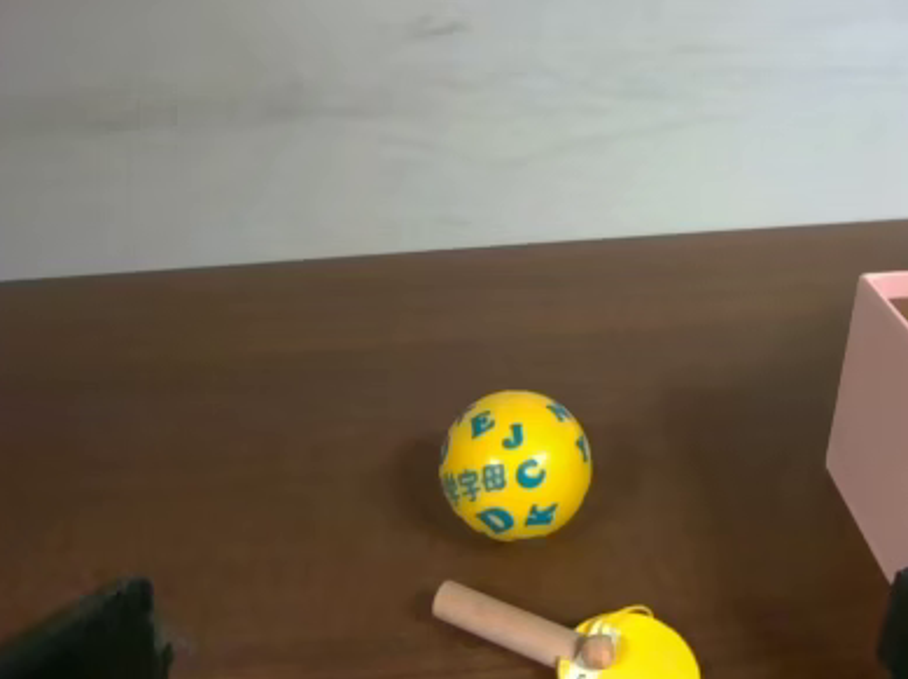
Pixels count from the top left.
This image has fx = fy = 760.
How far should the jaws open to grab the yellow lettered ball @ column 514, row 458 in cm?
Somewhere near 6.5 centimetres.
